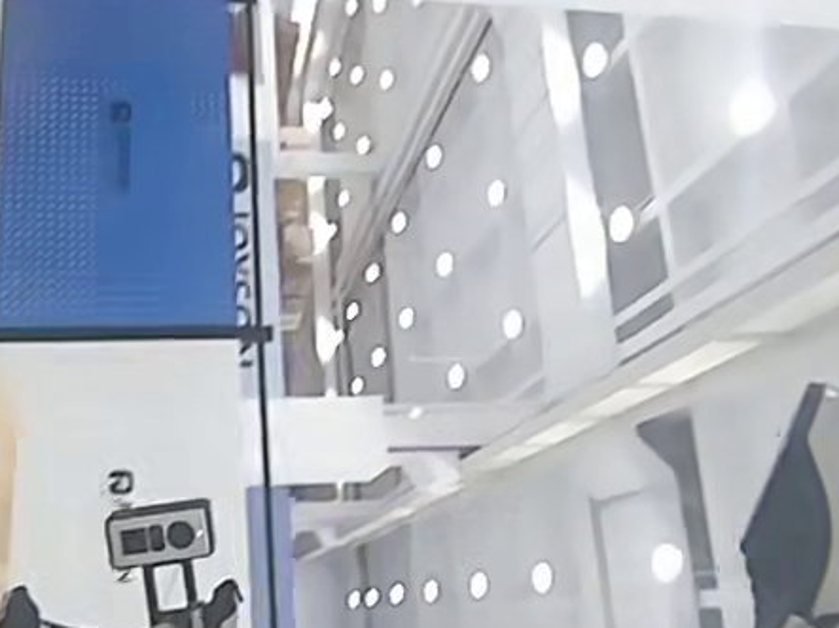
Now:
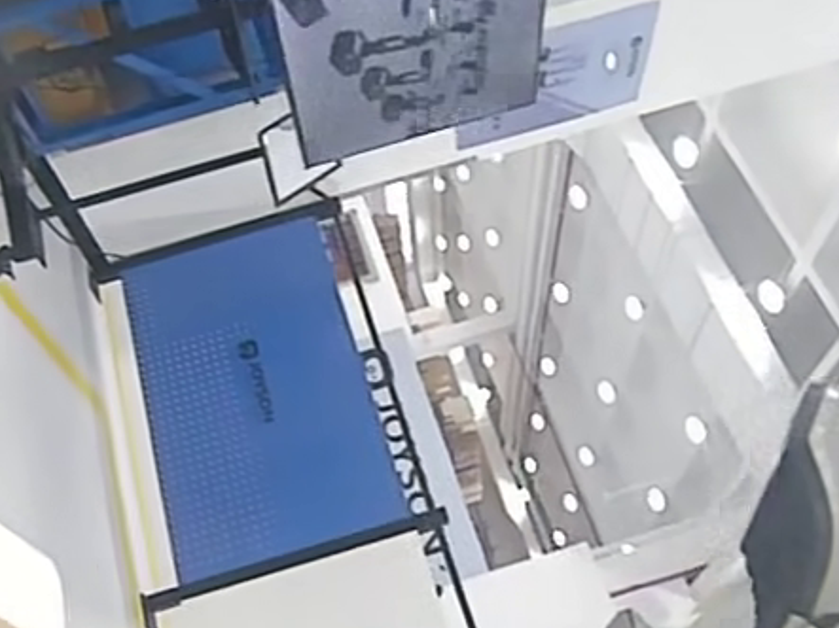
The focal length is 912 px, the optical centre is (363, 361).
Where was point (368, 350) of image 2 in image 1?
[240, 152]
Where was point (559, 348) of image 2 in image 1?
[415, 209]
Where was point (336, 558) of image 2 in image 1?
[153, 344]
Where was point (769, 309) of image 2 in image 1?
[615, 235]
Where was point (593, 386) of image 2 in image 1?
[434, 255]
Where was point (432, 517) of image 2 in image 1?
[257, 332]
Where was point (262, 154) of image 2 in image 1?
out of view
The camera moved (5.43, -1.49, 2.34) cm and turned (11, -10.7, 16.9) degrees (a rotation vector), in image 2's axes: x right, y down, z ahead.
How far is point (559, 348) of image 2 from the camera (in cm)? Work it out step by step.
In image 1: (415, 209)
Lens distortion: small
Corrected for the turn = (415, 209) rotated by (-11, 10.7, -16.9) degrees = (564, 348)
Disparity in x = 564 - 559 = 5 px, too small to triangulate
Estimated depth ~ 666.4 cm
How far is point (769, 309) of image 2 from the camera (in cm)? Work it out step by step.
In image 1: (615, 235)
Lens distortion: small
Corrected for the turn = (615, 235) rotated by (-11, 10.7, -16.9) degrees = (777, 309)
Disparity in x = 777 - 769 = 8 px, too small to triangulate
Estimated depth ~ 574.5 cm
